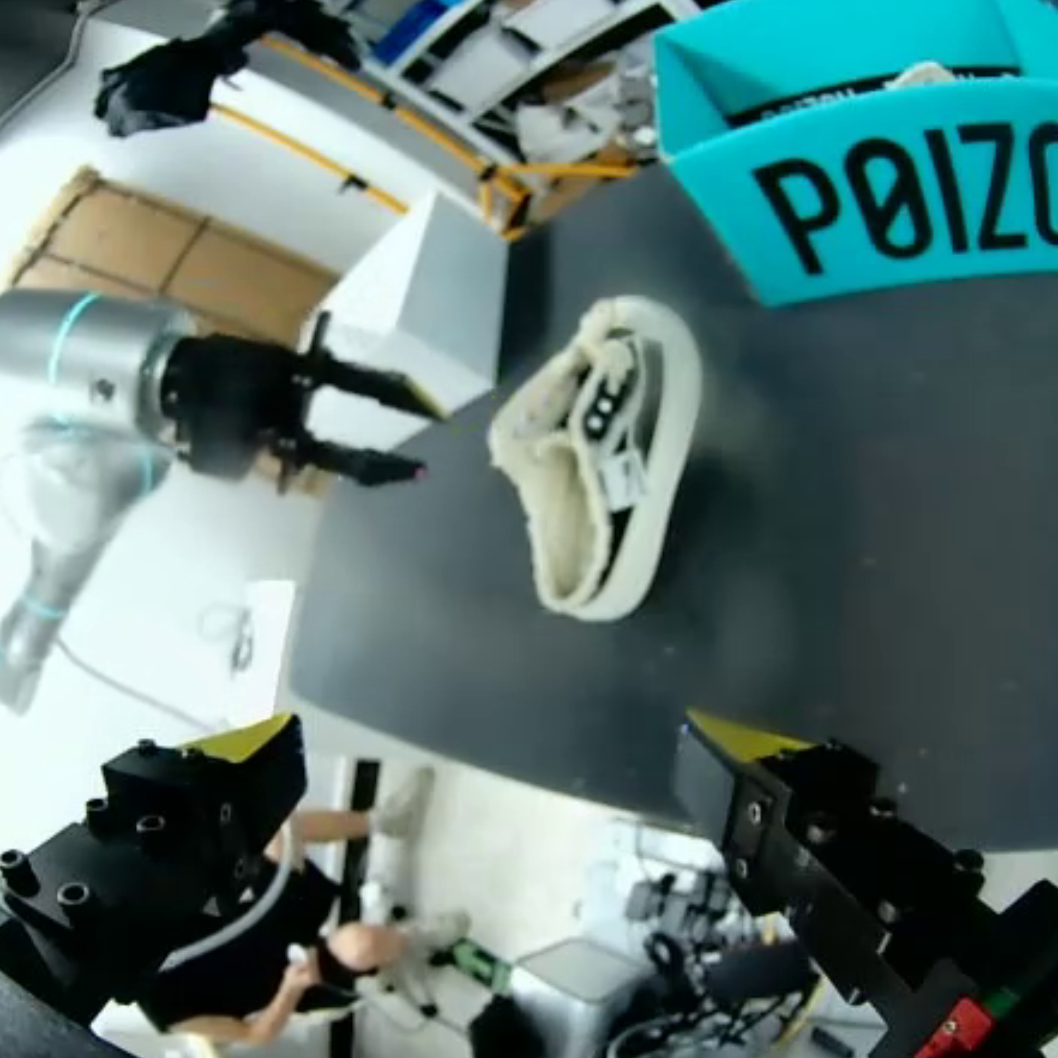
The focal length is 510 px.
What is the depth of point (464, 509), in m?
0.540
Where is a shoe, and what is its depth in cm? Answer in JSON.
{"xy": [603, 454], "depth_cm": 31.5}
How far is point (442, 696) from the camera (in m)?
0.476
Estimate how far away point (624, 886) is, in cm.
83.9
